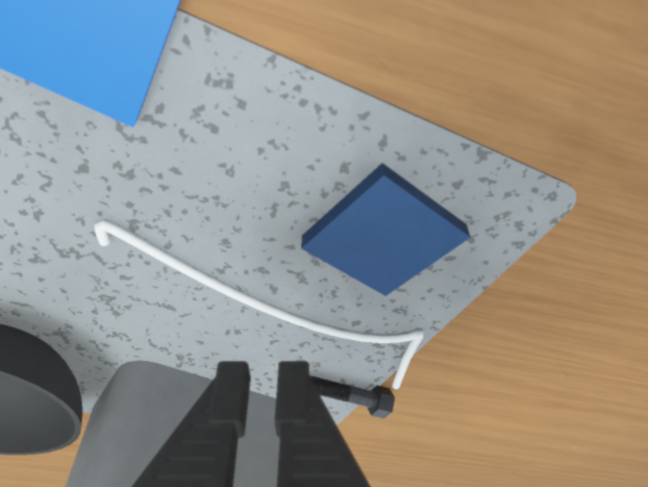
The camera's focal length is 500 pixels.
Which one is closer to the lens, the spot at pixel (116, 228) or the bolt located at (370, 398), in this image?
spot at pixel (116, 228)
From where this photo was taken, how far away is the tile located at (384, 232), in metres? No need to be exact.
0.20
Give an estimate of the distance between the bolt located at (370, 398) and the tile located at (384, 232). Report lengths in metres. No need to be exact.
0.13
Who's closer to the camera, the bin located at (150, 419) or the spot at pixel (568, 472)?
bin located at (150, 419)
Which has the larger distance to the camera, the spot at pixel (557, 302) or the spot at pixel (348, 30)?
spot at pixel (557, 302)
